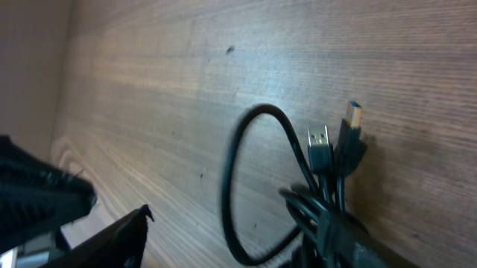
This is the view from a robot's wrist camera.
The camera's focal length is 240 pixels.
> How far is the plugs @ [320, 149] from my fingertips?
8.0 cm
